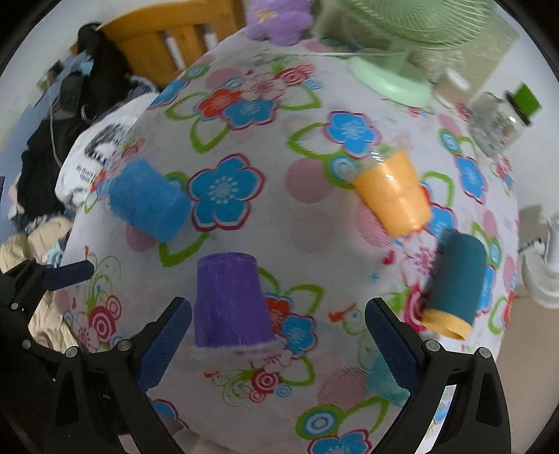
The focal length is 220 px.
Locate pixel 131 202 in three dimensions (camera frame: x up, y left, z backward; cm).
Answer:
(3.4, 13.5, -16.3)

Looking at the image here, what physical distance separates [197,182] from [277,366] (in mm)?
216

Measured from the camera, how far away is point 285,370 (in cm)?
18.6

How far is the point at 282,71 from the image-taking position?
0.891 ft

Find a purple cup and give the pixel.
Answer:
[231, 304]

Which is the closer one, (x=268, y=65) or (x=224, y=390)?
(x=224, y=390)

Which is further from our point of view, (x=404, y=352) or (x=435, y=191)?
(x=435, y=191)

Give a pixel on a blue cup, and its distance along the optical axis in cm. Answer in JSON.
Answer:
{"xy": [147, 199], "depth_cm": 16.6}

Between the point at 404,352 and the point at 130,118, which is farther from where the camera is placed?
the point at 130,118

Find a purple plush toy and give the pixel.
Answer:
(280, 17)

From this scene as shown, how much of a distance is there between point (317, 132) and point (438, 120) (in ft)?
0.799

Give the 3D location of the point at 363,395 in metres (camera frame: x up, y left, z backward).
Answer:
(-0.171, -0.094, -0.176)

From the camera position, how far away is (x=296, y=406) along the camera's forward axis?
0.176 meters

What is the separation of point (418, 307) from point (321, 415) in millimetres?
160

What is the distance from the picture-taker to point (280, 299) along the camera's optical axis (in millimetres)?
202

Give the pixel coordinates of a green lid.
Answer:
(527, 101)

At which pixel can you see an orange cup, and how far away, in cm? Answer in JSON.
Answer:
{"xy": [392, 192], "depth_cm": 16.7}

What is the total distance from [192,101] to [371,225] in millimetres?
305

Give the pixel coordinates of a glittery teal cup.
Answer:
(385, 381)

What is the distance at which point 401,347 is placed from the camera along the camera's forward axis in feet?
0.231

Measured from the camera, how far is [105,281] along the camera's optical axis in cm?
20.5

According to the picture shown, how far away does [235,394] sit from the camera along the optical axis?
18.0 centimetres

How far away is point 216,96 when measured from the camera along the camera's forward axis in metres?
0.260
